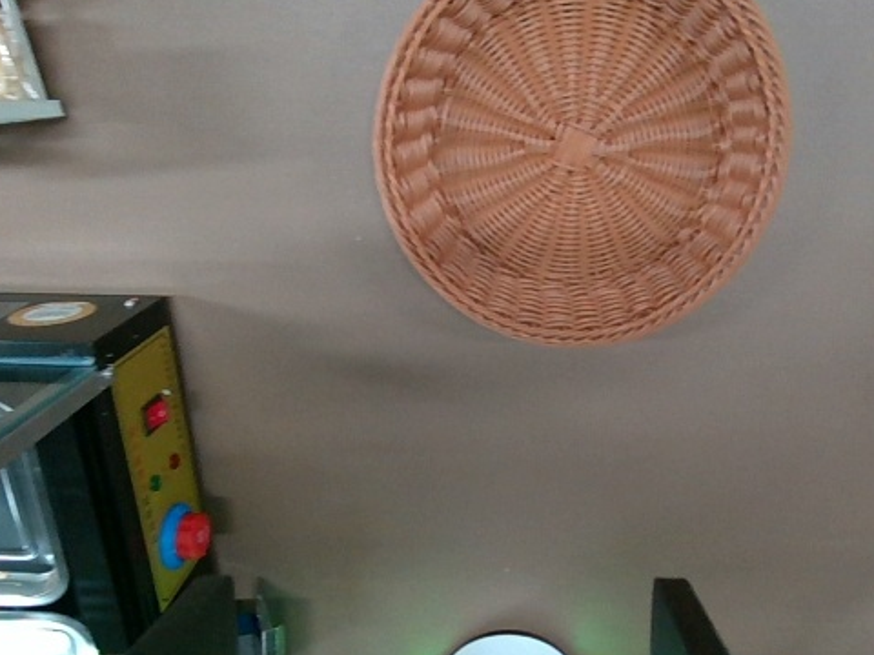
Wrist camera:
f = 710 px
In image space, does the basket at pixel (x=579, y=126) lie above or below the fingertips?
above
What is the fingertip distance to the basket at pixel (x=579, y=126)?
44.6 centimetres
